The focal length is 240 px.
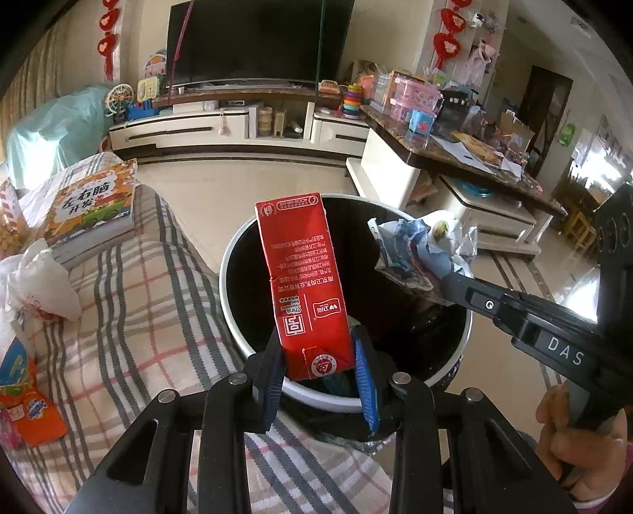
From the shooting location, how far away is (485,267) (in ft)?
3.366

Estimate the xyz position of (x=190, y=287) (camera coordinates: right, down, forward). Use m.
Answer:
(-0.099, 0.012, 0.166)

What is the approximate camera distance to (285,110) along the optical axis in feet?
4.287

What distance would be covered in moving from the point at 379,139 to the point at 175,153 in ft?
4.303

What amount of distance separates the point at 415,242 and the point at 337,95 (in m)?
1.471

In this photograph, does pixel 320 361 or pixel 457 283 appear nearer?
pixel 320 361

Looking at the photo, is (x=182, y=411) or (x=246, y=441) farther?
(x=246, y=441)

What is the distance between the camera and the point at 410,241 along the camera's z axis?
0.541ft

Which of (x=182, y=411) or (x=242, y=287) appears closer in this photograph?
(x=182, y=411)

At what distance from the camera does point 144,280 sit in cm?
16.3

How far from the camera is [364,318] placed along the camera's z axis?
280 mm

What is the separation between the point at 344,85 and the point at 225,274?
1615 mm

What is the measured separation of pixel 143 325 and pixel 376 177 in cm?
110.2

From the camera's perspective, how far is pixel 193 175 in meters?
1.218

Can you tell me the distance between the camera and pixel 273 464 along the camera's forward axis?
0.338ft

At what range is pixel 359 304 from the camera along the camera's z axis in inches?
11.21

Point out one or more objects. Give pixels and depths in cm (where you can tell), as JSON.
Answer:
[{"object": "book", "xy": [91, 214]}, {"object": "red carton", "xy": [305, 285], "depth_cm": 10.3}, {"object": "plaid-covered sofa", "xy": [130, 316], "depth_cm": 13.8}, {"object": "wrapper", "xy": [423, 253], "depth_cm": 16.0}, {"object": "orange packet", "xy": [27, 407]}, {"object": "white plastic bag", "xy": [39, 285]}]

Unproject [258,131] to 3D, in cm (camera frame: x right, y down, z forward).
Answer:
(-39.2, -89.3, 133.4)
